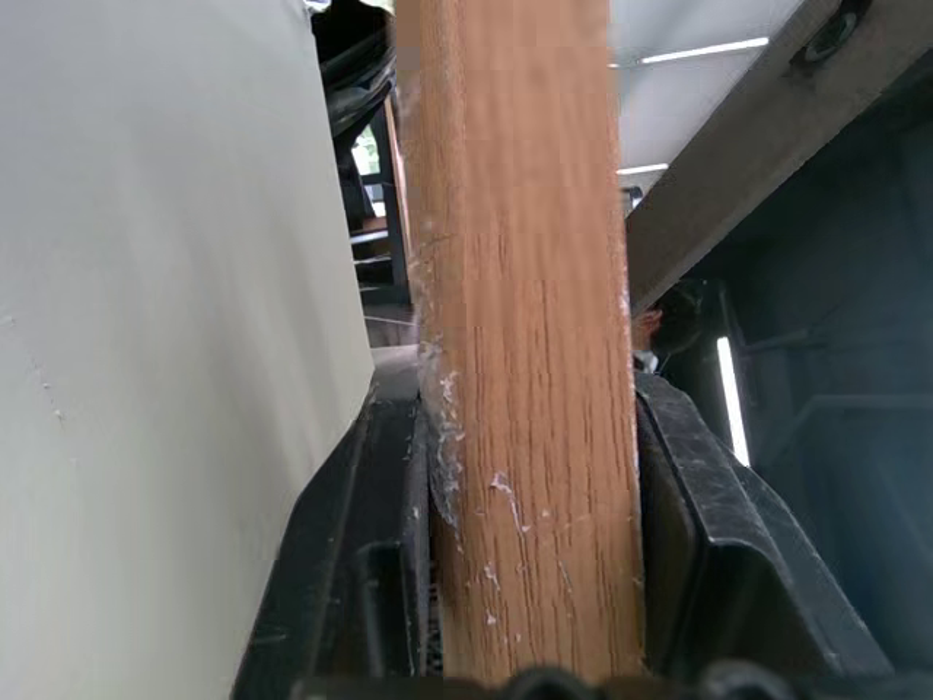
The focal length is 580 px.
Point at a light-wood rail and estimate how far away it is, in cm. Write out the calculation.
Pixel: (525, 366)
Opposite edges: (421, 344), (629, 331)
Size in the image = √((629 − 421)² + (344 − 331)²) = 208 px
Real size ≈ 2.5 cm
Distance from the camera = focal length × real size ÷ size in the image = 580 × 2.5 ÷ 208 = 7.0 cm
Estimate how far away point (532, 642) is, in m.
0.068
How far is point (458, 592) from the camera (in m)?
0.069
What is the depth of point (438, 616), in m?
0.072
